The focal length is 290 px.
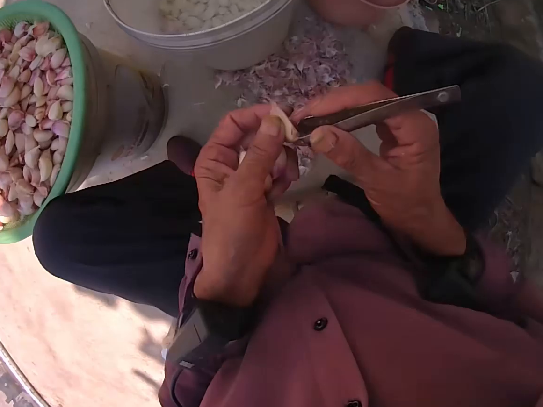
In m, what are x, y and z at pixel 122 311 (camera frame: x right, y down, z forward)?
(-0.525, 0.372, 0.858)

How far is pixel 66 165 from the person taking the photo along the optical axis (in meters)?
0.293

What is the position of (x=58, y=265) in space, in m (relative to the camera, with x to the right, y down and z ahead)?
(-0.268, 0.074, 0.281)

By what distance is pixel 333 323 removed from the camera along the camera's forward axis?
203 mm

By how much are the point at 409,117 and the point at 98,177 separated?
0.788 m

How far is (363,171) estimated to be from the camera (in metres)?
0.178

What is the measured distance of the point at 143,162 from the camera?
27.69 inches

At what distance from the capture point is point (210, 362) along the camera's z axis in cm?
23.8

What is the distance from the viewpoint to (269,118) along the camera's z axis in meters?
0.195

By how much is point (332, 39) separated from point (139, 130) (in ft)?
1.608

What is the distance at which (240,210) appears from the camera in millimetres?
187

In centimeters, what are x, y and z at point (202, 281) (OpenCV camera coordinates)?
(-5.3, 6.0, 21.3)

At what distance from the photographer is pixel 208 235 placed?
0.203 metres

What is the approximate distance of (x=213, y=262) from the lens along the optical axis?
0.202 meters

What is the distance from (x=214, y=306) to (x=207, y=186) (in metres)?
0.087
